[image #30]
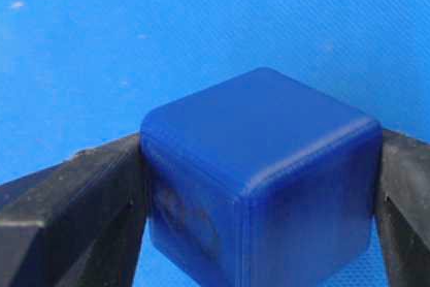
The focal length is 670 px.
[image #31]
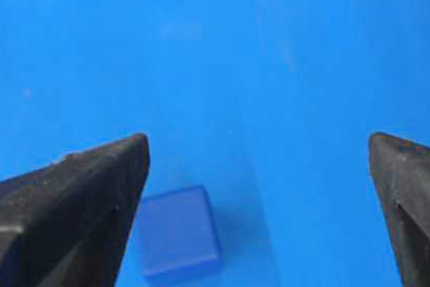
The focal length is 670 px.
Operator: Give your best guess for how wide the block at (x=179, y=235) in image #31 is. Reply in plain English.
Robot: 39 millimeters or so.
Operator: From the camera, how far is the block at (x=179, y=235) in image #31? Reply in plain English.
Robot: Its depth is about 333 millimeters.
